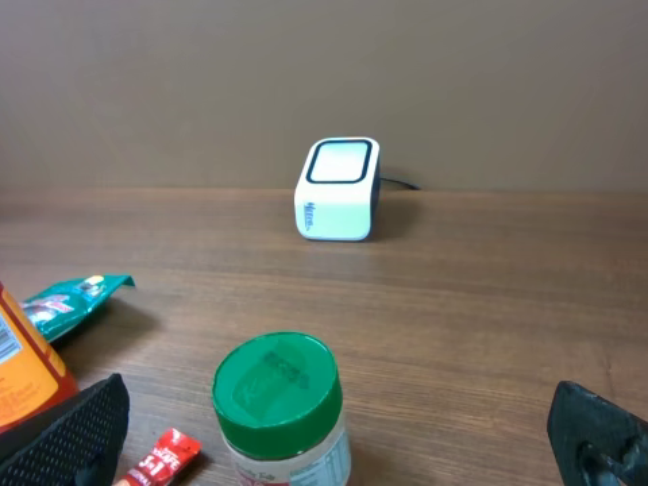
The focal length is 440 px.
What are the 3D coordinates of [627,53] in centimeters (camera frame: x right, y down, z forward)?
(33.9, -21.2, 47.2)

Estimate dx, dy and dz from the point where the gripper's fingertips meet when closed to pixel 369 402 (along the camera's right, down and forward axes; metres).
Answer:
(0.029, 0.079, 0.214)

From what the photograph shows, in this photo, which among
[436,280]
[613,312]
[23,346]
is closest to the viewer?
[23,346]

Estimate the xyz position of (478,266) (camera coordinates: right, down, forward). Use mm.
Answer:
(158, 24, 441)

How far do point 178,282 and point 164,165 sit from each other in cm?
32.9

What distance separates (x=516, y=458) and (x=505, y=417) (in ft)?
0.10

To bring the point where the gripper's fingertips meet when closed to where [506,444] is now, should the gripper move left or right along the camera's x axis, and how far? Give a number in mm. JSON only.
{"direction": "right", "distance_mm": 111}

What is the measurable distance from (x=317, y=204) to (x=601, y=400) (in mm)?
438

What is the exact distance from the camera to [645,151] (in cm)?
51.6

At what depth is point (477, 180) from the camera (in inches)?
23.45

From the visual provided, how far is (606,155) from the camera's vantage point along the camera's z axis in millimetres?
531

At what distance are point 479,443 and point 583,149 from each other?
1.399ft

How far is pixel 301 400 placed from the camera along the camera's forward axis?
209 mm

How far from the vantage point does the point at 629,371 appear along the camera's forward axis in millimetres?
302

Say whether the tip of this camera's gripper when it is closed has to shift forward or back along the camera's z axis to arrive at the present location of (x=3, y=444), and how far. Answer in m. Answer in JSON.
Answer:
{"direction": "back", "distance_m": 0.029}

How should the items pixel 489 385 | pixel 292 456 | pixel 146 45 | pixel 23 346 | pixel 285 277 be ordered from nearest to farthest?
pixel 292 456 → pixel 23 346 → pixel 489 385 → pixel 285 277 → pixel 146 45

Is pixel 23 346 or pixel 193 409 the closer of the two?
pixel 23 346

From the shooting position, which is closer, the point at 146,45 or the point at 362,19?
the point at 362,19

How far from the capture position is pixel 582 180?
554mm

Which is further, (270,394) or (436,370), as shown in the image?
(436,370)

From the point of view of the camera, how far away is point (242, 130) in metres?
0.66

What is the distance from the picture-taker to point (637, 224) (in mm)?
474

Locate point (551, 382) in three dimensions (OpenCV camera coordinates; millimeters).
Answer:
(161, 99, 304)

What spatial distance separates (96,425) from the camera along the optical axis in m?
0.08

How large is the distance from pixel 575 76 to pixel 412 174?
230mm

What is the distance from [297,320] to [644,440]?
0.34 meters

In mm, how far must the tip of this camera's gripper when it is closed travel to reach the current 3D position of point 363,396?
235
